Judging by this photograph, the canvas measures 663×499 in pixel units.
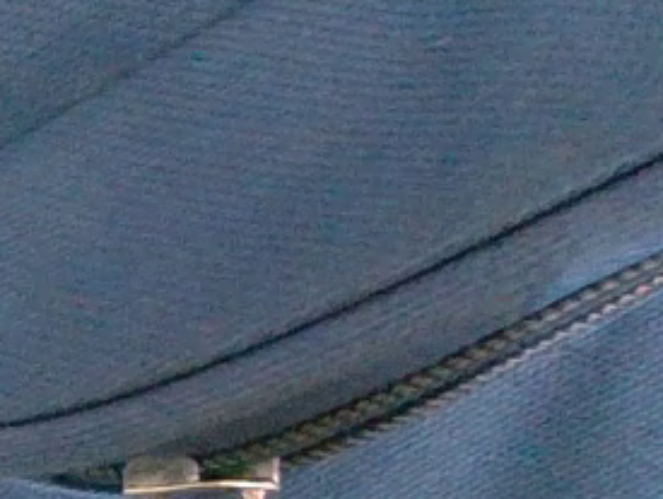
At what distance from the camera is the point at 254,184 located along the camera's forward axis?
102mm

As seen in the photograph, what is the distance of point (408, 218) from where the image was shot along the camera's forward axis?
0.334 ft

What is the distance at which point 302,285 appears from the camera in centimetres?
10.1

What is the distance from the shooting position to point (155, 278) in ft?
0.333

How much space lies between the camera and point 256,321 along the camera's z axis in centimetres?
10.1

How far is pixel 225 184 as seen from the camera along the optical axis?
0.101 meters

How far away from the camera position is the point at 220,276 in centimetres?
10.1
